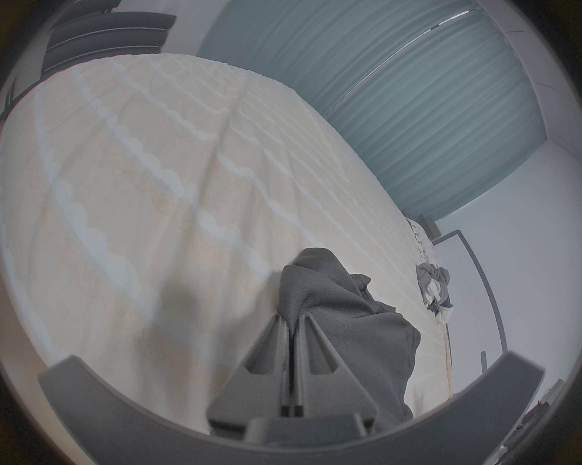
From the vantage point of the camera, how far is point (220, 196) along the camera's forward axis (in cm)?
13.7

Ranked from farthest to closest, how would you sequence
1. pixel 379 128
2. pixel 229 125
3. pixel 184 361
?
pixel 379 128
pixel 229 125
pixel 184 361

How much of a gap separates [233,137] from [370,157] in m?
1.558

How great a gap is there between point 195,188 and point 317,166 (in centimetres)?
28.7

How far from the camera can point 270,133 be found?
27.2 cm

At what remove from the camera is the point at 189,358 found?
0.069 meters

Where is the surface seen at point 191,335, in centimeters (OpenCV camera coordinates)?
(-6.1, 6.4, 7.6)

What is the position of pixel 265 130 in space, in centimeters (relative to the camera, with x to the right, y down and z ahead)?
(-4.9, -19.6, 26.6)

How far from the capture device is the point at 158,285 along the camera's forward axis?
7.7 cm

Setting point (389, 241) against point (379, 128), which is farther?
point (379, 128)

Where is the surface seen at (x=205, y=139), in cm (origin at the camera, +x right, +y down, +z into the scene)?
(-9.8, -10.9, 15.3)

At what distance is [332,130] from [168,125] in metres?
1.049

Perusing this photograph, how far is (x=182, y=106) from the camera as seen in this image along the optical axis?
149mm

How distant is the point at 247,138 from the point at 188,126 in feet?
0.292

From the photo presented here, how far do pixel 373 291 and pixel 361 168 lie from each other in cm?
78.9

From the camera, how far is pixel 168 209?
9.9 cm

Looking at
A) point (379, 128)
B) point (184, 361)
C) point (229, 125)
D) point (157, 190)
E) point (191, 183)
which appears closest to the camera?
point (184, 361)

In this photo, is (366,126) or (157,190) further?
(366,126)

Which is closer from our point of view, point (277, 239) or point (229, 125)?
point (277, 239)

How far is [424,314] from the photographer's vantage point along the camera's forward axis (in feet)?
1.507

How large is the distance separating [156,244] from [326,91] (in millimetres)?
1641

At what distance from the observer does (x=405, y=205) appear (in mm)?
1523

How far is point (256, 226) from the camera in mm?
151
